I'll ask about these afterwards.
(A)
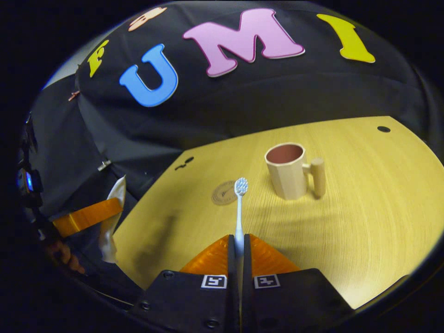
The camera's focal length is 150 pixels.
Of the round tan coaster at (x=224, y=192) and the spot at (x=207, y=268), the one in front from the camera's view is the spot at (x=207, y=268).
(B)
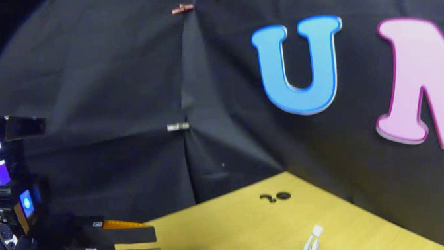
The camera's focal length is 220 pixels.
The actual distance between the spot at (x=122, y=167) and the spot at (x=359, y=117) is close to 109.4 cm.
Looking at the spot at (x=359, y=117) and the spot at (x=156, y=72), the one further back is the spot at (x=156, y=72).
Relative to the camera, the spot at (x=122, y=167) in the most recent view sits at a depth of 104.0 cm.
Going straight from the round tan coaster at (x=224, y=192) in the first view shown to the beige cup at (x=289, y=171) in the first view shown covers 20.6 cm.
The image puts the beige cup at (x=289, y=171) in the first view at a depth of 22.9 cm.
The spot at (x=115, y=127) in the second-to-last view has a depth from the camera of 72.9 cm.
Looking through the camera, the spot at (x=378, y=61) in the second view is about 33.6 cm away.
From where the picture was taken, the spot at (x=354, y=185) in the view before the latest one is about 20.4 cm away.
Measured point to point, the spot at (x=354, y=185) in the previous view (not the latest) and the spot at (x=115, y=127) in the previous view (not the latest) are 112.7 cm apart.
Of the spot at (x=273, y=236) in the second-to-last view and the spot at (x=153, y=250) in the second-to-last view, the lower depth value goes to the spot at (x=273, y=236) in the second-to-last view.
